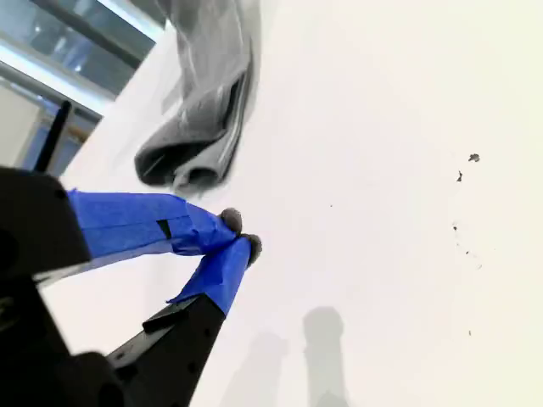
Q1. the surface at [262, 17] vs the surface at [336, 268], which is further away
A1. The surface at [262, 17].

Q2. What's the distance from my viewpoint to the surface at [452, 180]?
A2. Roughly 157 millimeters.

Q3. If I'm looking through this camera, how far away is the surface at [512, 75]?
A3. Roughly 158 millimeters.

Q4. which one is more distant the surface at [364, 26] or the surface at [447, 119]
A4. The surface at [364, 26].

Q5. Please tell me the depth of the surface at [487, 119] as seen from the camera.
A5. Roughly 158 millimeters.

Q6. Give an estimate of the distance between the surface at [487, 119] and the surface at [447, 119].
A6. Roughly 18 millimeters.

